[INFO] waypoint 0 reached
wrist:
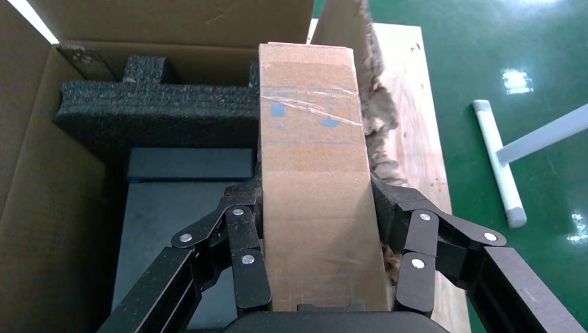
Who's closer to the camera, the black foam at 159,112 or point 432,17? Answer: The black foam at 159,112 sits closer.
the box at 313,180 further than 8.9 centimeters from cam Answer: yes
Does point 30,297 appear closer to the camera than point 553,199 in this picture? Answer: yes
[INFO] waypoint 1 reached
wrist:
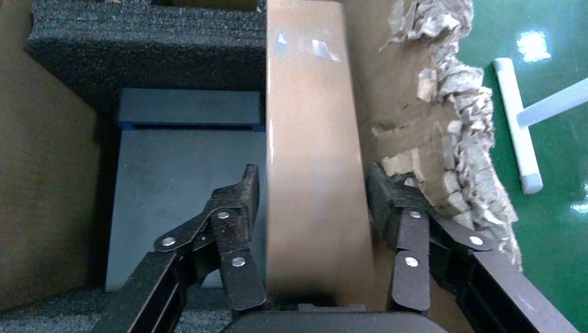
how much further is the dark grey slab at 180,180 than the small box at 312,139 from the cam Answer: About 18.8 centimeters further away.
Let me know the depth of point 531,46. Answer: About 112.6 centimeters from the camera.
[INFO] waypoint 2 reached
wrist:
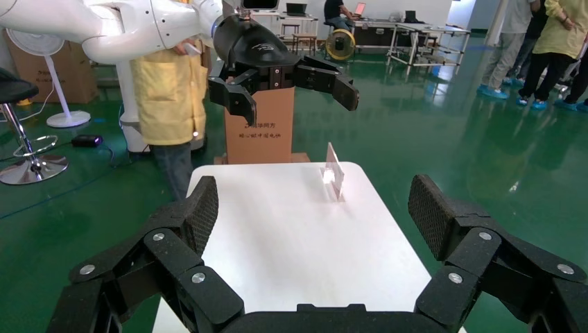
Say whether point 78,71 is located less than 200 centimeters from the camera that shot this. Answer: no
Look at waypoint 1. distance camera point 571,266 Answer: It's 99.3 centimeters away.
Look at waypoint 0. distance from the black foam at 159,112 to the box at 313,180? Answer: Roughly 23.8 centimeters.
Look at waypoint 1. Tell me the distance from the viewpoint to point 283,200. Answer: Roughly 13.7 centimeters.
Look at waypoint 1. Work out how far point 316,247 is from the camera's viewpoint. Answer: Estimated at 13.3 centimeters.
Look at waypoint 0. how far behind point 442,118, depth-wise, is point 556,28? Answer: Around 21.0 centimeters deeper.
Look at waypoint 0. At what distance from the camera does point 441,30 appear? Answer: Its depth is about 124.1 centimeters.
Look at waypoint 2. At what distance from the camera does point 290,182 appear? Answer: I'd say 85.4 centimeters.
